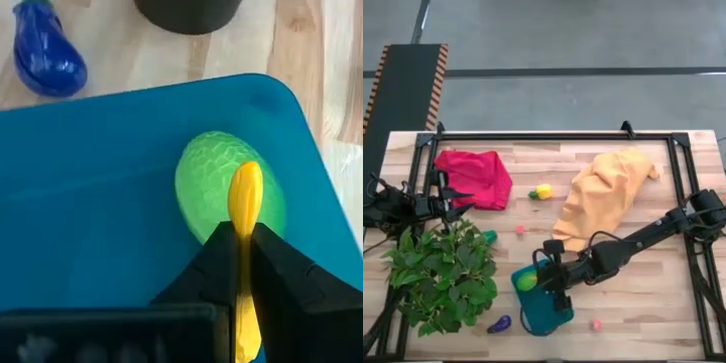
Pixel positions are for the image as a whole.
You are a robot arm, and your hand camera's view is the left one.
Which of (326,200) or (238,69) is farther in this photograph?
(238,69)

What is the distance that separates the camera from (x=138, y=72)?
0.223m

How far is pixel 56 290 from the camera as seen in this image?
0.170m

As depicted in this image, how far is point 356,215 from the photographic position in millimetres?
193

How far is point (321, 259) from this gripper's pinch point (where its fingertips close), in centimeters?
5.1

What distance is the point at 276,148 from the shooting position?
0.154 metres

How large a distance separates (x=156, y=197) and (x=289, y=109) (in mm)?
88

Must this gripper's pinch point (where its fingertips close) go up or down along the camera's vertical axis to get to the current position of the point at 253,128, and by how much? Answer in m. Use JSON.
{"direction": "up", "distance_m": 0.045}

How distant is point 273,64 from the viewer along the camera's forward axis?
0.233 meters

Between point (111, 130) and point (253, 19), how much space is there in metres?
0.163

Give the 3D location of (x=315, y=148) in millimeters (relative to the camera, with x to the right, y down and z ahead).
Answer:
(55, -14, 131)

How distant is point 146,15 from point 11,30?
90 mm

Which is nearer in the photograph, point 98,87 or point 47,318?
point 47,318

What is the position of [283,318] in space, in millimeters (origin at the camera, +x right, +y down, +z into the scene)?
(22, 29, 68)

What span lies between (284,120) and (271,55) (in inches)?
4.38

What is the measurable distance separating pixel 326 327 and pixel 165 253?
5.30 inches

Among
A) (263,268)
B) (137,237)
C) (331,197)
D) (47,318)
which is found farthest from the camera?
(137,237)

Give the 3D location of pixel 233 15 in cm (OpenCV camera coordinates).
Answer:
(3.9, -12.4, 24.2)

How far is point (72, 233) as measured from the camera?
0.594 feet

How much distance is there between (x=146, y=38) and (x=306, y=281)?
0.214 meters

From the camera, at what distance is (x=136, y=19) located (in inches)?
9.44

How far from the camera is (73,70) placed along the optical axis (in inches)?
7.68

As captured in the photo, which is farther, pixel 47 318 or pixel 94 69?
pixel 94 69

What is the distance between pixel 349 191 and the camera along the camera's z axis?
198 mm

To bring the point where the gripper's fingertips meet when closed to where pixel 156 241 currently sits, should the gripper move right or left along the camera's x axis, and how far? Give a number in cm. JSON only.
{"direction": "left", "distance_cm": 3.5}

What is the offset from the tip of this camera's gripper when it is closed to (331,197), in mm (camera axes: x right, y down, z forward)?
(37, -12, 19)

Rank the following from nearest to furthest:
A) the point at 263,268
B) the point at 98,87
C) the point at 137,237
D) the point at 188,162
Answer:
the point at 263,268
the point at 188,162
the point at 137,237
the point at 98,87
